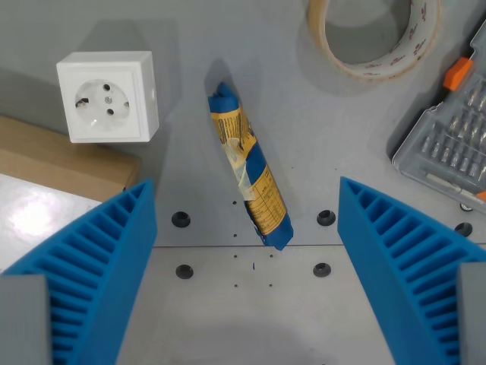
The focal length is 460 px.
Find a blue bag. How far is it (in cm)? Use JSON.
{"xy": [248, 167], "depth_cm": 38.2}
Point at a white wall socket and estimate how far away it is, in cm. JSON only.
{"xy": [109, 96], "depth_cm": 35.9}
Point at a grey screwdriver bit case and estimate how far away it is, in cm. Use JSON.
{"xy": [448, 141], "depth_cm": 39.1}
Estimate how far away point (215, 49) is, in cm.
37.3
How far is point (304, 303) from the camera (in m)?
0.48
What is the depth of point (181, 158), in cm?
41.3
